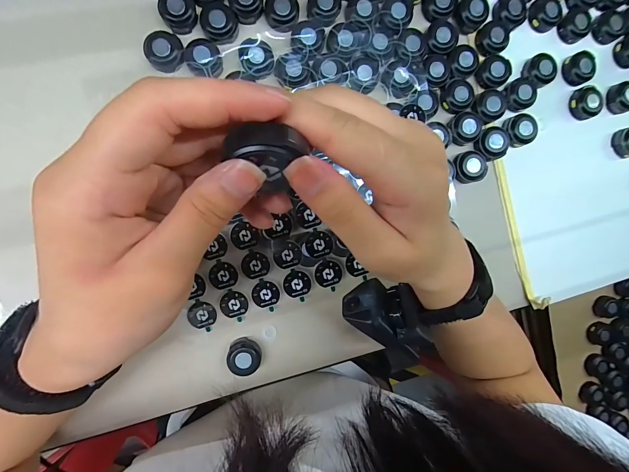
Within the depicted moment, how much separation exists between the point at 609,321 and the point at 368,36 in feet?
1.602

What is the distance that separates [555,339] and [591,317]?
6.4 centimetres

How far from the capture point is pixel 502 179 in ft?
0.982

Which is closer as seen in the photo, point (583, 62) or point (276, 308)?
point (276, 308)

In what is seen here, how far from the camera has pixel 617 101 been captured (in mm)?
309

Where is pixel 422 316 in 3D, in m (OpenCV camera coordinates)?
(0.068, 0.051, 0.191)

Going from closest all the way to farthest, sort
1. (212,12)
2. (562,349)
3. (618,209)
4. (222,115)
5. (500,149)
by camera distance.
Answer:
(222,115), (212,12), (500,149), (618,209), (562,349)

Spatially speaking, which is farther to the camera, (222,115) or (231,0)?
(231,0)

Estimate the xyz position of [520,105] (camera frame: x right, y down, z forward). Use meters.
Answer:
(0.199, -0.126, 0.293)

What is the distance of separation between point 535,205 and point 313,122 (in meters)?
0.381

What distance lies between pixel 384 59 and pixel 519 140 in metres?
0.150

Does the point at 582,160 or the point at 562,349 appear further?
the point at 562,349

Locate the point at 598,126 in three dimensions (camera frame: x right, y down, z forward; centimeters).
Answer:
(30.1, -11.6, 32.1)

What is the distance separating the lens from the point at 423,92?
27.7 cm

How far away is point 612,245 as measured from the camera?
328 mm

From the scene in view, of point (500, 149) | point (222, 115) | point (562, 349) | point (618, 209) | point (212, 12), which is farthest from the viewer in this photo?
point (562, 349)

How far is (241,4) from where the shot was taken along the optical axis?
0.256m

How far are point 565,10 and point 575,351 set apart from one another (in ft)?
1.347

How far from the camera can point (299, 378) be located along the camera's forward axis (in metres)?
0.303

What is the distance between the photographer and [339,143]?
103 millimetres

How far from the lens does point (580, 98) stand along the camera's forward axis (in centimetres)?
30.1

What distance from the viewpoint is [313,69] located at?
0.865 feet

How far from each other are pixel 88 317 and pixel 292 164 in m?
0.080
